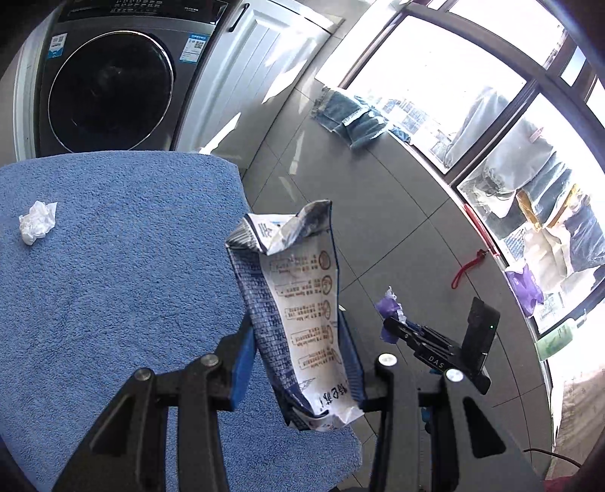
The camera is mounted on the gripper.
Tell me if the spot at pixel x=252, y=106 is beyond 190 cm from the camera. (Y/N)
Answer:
N.
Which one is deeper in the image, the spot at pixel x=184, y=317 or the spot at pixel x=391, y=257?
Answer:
spot at pixel x=391, y=257
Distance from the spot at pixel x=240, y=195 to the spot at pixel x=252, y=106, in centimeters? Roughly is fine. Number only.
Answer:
66
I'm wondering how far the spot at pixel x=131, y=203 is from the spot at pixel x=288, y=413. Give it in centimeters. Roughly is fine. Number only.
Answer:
34
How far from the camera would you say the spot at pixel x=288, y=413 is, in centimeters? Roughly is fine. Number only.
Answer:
11
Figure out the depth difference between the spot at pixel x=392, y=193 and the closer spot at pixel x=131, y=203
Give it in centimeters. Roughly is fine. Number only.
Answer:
33
